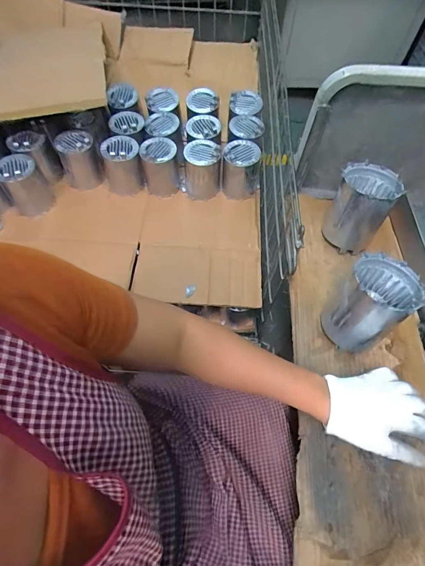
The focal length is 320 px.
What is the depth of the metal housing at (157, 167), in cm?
80.6
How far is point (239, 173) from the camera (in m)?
0.754
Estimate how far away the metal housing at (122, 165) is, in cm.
80.4
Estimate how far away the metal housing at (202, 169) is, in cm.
79.7
